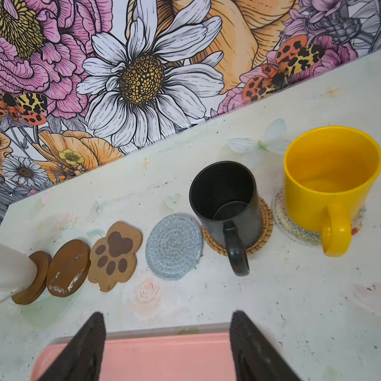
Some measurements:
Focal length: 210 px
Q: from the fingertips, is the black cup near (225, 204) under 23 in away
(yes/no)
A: yes
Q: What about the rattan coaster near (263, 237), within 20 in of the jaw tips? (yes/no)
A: yes
